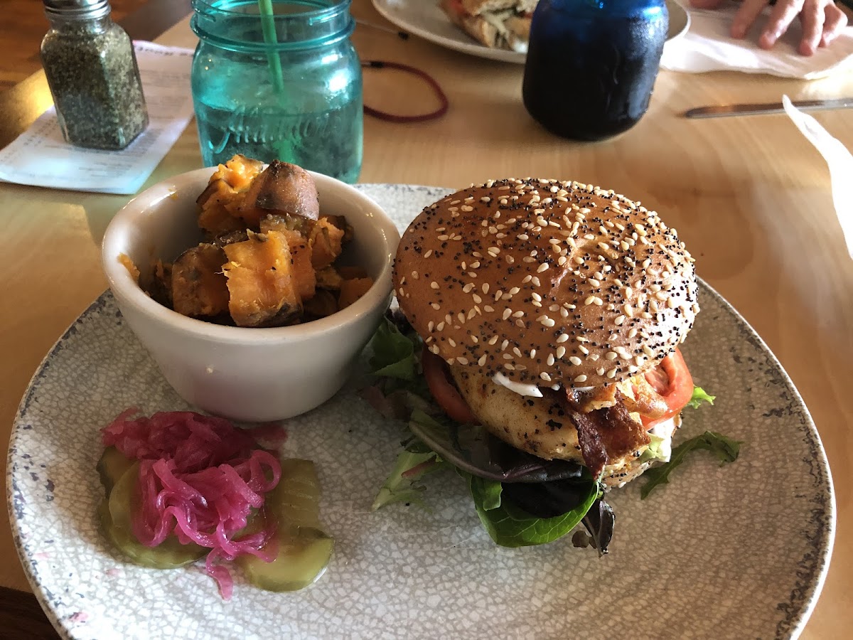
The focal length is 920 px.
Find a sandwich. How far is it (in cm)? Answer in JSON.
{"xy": [541, 348], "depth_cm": 30.6}
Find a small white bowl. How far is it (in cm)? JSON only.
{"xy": [239, 350], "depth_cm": 31.4}
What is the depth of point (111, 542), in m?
0.300
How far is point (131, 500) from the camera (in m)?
0.308
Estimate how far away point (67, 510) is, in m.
0.303
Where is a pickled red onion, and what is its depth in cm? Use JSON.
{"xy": [197, 483], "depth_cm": 31.3}
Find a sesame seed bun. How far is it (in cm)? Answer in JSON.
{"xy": [545, 283], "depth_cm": 31.1}
